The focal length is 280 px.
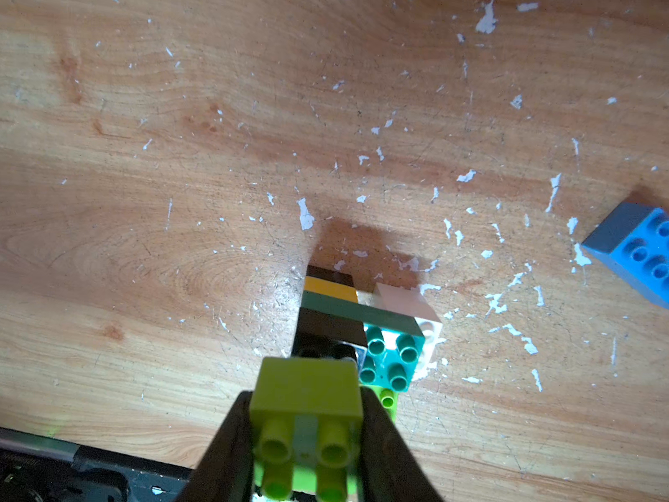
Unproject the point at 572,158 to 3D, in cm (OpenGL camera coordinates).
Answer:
(13.9, 5.1, -18.1)

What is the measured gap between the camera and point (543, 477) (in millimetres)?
249

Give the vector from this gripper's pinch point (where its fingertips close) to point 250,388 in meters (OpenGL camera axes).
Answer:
(-0.058, -0.053, -0.125)

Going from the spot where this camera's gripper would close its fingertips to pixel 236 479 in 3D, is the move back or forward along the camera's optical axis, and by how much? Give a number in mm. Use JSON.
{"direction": "back", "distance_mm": 31}

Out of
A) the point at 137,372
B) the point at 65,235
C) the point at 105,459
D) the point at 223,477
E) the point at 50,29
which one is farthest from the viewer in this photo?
the point at 105,459

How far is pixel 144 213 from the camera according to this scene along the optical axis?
18.0 centimetres

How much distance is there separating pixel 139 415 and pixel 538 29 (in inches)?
14.71

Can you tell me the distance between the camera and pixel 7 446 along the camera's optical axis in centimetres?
22.8

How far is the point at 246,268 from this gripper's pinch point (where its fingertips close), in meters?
0.117

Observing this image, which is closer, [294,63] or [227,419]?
[227,419]

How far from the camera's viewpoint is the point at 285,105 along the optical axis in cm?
16.6

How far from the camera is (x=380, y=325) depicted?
0.468 ft

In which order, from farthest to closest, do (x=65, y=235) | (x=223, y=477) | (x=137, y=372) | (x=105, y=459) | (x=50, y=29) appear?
1. (x=105, y=459)
2. (x=137, y=372)
3. (x=65, y=235)
4. (x=50, y=29)
5. (x=223, y=477)

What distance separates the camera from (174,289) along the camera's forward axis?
0.196 m

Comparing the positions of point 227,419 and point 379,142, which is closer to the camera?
point 227,419

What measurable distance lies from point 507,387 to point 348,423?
0.195 m

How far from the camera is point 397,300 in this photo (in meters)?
0.179

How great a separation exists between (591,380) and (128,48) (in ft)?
1.222

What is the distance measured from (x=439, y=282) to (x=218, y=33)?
0.656 ft

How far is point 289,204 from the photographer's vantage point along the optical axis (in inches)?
7.19

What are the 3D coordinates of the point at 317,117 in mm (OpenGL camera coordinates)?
(-11, 76, -169)

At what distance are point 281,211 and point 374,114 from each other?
0.261ft

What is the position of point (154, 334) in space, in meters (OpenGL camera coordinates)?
(-0.140, -0.060, -0.206)

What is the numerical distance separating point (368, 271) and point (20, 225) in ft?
0.826

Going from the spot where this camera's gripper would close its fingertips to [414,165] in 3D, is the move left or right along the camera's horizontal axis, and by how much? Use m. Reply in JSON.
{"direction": "right", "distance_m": 0.057}

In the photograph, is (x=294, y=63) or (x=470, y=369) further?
(x=470, y=369)

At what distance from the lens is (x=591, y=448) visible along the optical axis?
0.792 feet
